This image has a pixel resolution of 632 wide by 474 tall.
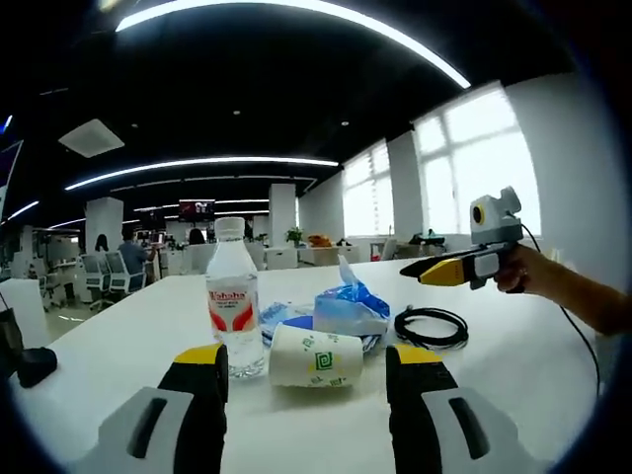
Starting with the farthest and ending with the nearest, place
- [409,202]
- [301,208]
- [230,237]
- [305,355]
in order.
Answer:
[301,208] > [409,202] > [230,237] > [305,355]

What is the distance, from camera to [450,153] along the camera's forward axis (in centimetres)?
212.6

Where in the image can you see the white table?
(513,375)

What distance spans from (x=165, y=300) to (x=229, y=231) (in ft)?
1.623

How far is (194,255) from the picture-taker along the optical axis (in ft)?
5.446

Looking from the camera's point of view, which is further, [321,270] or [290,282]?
[321,270]

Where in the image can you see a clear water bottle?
[230, 296]

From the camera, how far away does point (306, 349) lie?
0.171 metres

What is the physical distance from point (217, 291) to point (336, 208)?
555.8 centimetres

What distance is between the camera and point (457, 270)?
0.625 ft

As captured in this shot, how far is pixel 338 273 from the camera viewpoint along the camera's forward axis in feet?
3.037

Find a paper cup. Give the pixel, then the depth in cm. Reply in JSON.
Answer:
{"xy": [314, 355], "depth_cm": 16.8}

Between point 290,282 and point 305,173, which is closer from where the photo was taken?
point 290,282

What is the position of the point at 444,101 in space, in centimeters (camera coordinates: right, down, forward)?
(182.8, -206.3, 192.5)

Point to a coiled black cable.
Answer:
[432,326]

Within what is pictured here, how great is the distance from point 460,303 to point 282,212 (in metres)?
5.819

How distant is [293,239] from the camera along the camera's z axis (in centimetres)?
418.3

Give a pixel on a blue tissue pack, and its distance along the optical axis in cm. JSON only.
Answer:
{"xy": [346, 308], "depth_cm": 26.5}

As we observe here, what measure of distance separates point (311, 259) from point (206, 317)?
10.927ft

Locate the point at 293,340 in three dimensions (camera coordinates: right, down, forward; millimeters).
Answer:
(-18, 82, 176)

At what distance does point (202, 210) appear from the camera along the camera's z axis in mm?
3518

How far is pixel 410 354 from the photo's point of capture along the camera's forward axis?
3.56 inches
